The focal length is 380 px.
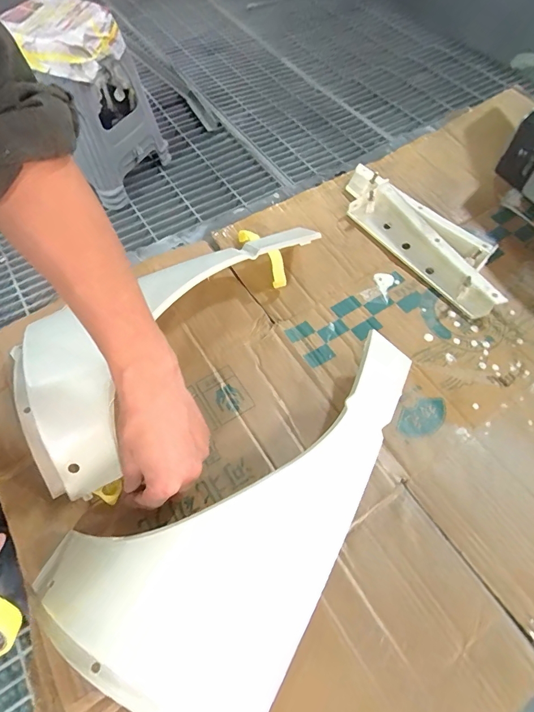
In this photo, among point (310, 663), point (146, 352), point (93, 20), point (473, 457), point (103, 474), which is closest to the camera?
point (146, 352)

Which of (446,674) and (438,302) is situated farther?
(438,302)

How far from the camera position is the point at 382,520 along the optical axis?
1.234 ft

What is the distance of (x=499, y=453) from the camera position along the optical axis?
0.417 m

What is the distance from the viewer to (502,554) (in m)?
0.367

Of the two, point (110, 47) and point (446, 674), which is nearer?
point (446, 674)

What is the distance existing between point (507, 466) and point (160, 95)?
85.92 inches

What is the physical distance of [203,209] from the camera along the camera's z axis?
5.102ft

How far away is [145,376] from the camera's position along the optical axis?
0.973 ft

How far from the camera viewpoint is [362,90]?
81.33 inches

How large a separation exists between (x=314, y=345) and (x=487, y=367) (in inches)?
8.27

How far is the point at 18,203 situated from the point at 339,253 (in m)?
0.409

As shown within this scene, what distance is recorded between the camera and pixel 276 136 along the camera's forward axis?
1795mm

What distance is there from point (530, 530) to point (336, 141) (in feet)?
6.619

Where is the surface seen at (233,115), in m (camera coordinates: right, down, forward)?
(-0.175, -1.249, 1.995)

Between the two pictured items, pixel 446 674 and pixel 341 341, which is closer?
pixel 446 674

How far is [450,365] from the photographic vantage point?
1.521 ft

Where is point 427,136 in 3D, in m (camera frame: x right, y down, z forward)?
(0.279, -0.381, 0.666)

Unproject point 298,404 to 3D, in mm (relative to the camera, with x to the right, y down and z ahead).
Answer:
(36, 55, 436)

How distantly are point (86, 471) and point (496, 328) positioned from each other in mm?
505

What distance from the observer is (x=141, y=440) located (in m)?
0.310

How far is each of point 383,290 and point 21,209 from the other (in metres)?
0.420

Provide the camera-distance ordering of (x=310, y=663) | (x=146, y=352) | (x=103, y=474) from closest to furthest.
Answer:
(x=146, y=352) < (x=310, y=663) < (x=103, y=474)
